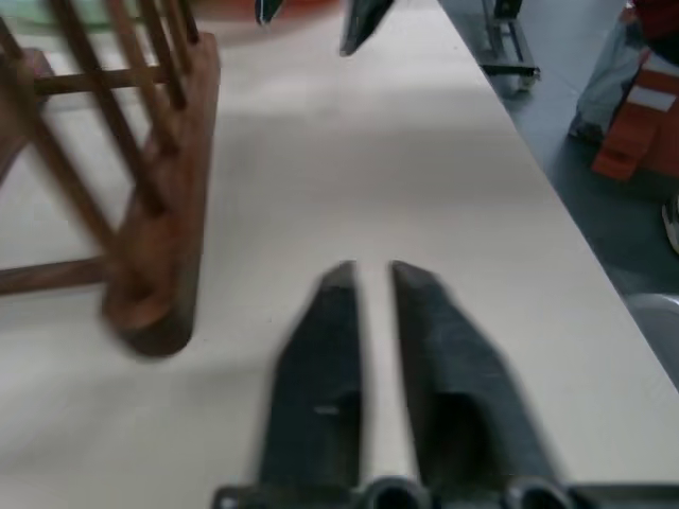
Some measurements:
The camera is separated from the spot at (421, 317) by 77 mm.
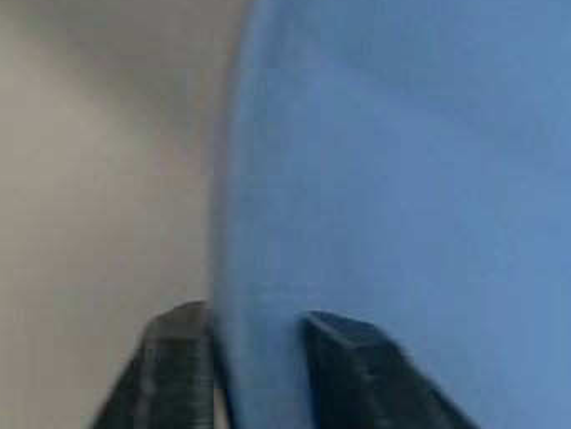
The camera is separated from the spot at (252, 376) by 84 mm.
